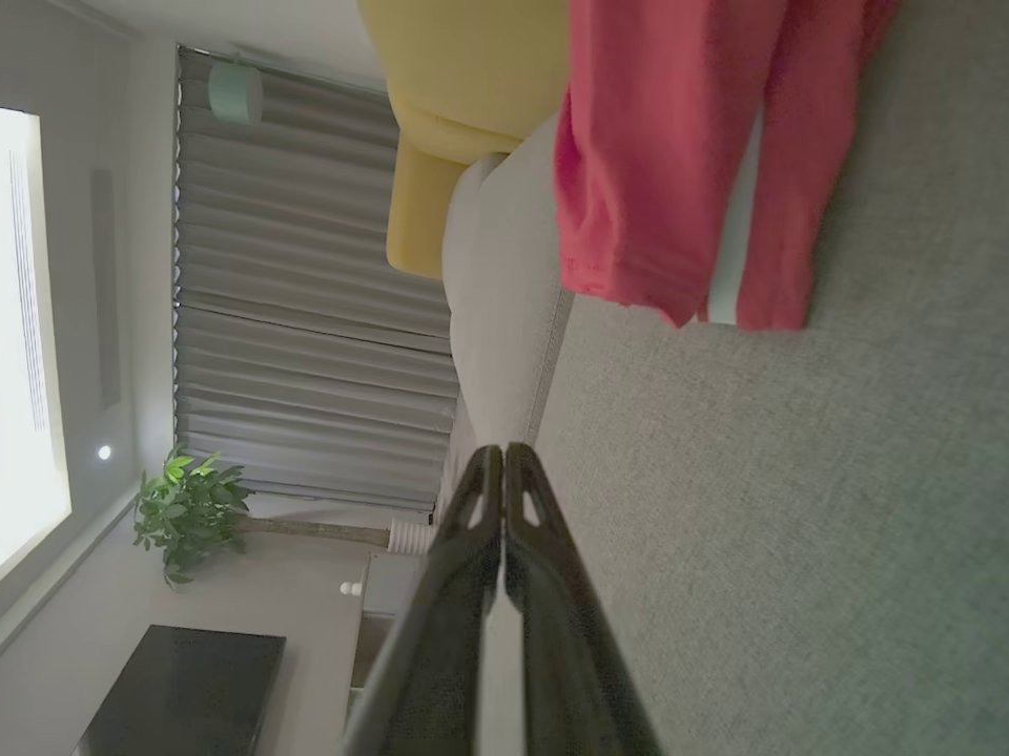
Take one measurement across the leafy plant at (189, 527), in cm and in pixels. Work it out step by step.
Physical span ≈ 70.3 cm
Endpoints: (185, 582), (195, 466)
Span in pixels = √((195 - 185)² + (582 - 466)²) = 116 px
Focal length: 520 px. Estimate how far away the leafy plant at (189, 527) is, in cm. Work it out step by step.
Depth = focal length × physical span / span in pixels = 520 × 70.3 / 116 = 315.1 cm
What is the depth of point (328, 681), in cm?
264.4
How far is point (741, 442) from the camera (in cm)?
17.4
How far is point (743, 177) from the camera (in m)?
0.151
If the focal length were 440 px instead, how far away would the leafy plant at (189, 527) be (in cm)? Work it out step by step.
Depth = focal length × physical span / span in pixels = 440 × 70.3 / 116 = 266.7 cm
